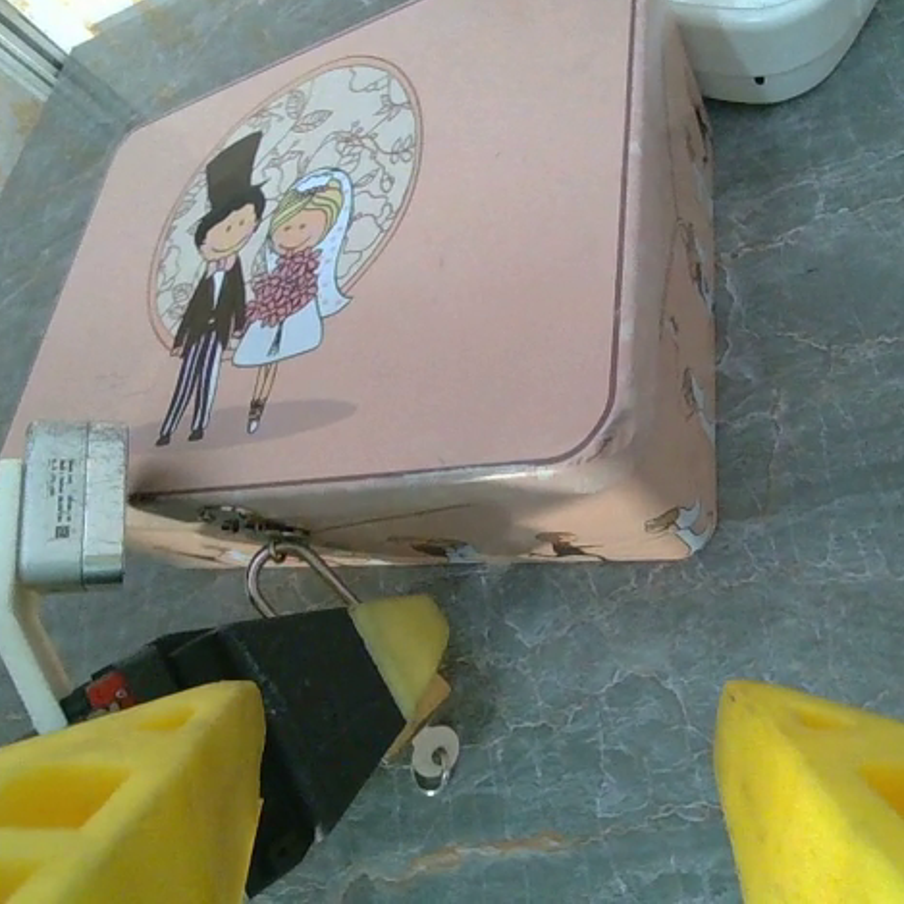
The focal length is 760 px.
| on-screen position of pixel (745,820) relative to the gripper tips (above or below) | Below |
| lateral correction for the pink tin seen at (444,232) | Left |
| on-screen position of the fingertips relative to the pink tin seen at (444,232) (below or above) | Below |
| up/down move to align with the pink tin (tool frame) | Up: 0.033 m |
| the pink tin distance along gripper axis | 0.138 m |
